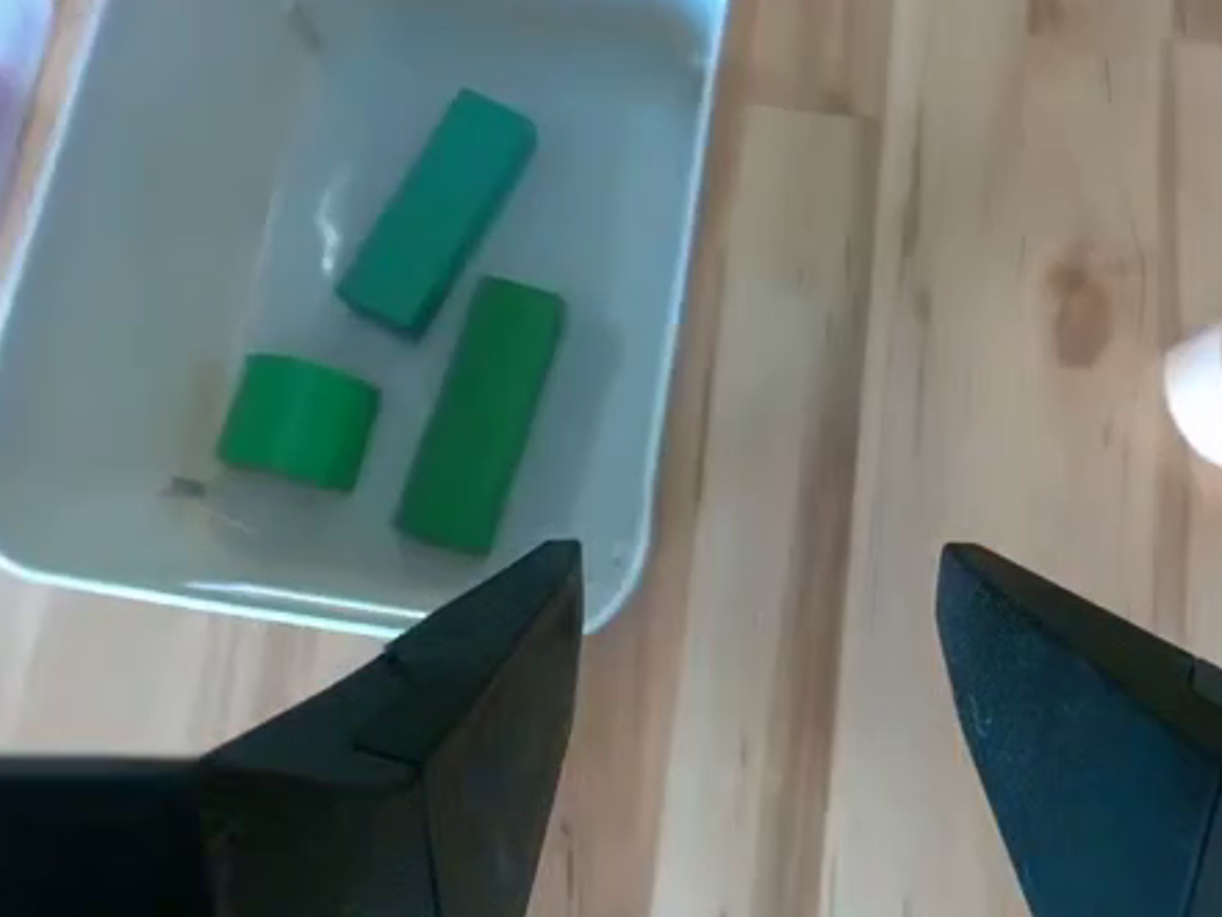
How wide should I open the fingers to get around the green block at (444, 206)?
Options: 1.5 centimeters | 2.7 centimeters | 8.7 centimeters | 4.9 centimeters
2.7 centimeters
longest dimension the green block at (444, 206)
Options: 10.4 centimeters | 7.3 centimeters
7.3 centimeters
Report the depth value at the green block at (444, 206).
Options: 26.1 centimeters | 13.2 centimeters
26.1 centimeters
